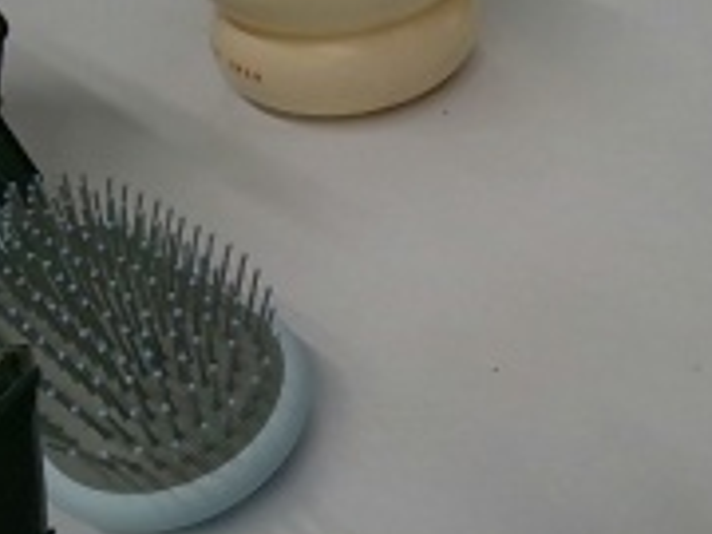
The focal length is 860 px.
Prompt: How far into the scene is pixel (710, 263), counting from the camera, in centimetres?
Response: 24.3 cm

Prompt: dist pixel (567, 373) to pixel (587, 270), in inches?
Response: 1.6 in

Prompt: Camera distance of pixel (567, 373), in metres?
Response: 0.219 m

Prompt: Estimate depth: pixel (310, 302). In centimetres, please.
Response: 25.1 cm

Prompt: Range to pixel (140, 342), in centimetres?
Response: 19.6 cm

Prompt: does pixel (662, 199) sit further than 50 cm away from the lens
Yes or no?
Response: No

